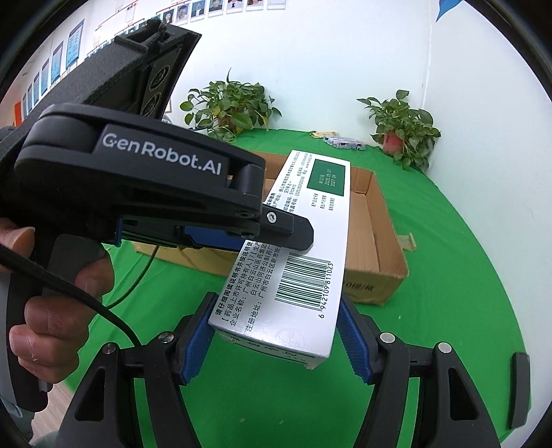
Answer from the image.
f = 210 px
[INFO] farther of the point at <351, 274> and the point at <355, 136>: The point at <355, 136>
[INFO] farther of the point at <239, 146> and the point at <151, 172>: The point at <239, 146>
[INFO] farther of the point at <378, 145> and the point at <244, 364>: The point at <378, 145>
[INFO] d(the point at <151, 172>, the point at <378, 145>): 1381 millimeters
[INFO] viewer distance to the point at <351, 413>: 177 millimeters
